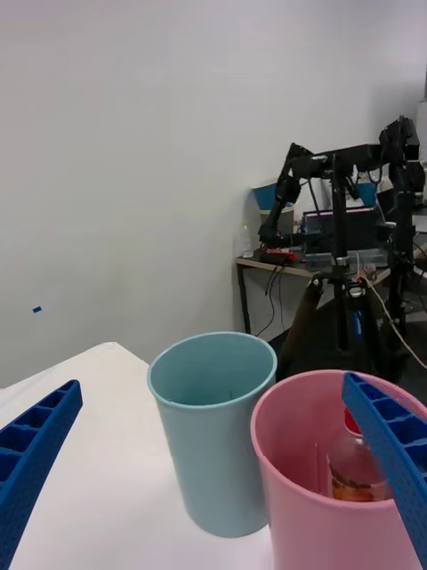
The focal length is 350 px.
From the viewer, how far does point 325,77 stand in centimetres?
221.8

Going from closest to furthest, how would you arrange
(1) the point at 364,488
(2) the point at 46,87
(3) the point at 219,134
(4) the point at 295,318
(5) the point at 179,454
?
(1) the point at 364,488, (5) the point at 179,454, (4) the point at 295,318, (2) the point at 46,87, (3) the point at 219,134

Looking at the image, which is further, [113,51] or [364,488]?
[113,51]

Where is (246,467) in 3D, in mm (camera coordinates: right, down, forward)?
(44, 212, 411)

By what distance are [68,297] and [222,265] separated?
2.783 feet

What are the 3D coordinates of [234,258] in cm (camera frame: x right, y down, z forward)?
(14.0, -16.6, 200.1)

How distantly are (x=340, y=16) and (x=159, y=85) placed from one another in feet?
4.99

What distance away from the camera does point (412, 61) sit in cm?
289.7

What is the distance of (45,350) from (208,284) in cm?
87.0

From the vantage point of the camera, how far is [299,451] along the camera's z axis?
41.5 centimetres

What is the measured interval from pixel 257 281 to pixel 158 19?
1.39 meters

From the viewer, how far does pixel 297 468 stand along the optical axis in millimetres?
419

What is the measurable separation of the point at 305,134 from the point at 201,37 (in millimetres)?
886

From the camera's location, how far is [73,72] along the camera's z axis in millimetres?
1304

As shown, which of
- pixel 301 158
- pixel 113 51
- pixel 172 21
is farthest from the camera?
pixel 172 21

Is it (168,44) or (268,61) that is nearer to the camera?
(168,44)

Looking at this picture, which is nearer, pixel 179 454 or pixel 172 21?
pixel 179 454

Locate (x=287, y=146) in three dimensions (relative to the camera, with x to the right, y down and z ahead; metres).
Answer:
(0.472, -0.856, 2.108)

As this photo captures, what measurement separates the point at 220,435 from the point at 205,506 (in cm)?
12.6

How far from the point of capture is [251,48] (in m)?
1.80

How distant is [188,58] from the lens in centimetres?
158.7

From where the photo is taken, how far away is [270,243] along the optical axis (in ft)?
3.50

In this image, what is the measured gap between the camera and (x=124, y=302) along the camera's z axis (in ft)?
5.31
